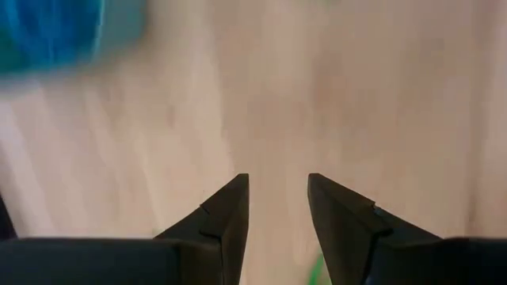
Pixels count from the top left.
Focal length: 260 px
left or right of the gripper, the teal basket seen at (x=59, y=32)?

Left

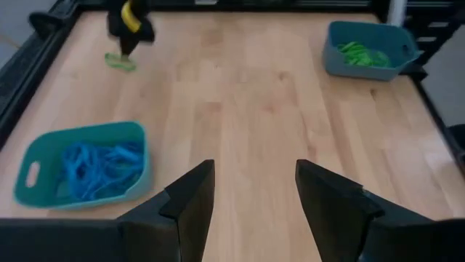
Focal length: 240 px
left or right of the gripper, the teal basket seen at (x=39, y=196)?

Left

